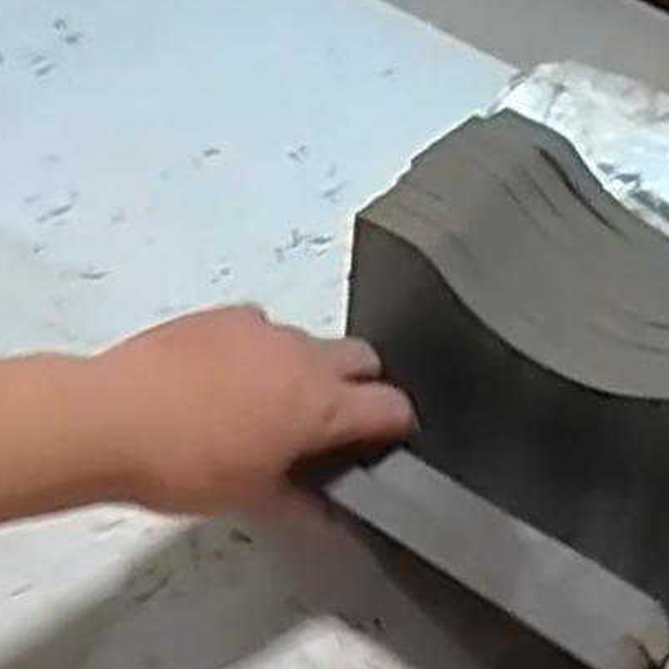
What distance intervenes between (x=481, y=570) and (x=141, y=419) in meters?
0.136

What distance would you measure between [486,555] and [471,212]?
155 millimetres

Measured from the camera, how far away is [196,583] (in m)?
0.584

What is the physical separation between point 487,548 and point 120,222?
385 mm

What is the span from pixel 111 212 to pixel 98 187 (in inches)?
0.90

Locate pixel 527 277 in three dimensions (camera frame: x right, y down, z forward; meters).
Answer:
(0.080, -0.023, 0.530)

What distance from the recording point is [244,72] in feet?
2.875

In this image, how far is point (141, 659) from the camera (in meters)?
0.555

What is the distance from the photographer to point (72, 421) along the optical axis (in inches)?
15.51

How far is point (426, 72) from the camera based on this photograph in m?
0.872

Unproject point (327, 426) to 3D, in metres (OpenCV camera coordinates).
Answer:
(-0.003, 0.033, 0.457)

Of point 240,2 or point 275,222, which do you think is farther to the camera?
point 240,2

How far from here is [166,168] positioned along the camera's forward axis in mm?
807

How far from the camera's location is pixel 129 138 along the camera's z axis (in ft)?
2.692

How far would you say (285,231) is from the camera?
30.29 inches

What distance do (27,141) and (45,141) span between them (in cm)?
1.2

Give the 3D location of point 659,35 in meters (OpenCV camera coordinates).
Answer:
(0.250, -0.228, 0.997)

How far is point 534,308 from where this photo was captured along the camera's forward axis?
525 millimetres

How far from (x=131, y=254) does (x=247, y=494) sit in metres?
0.333
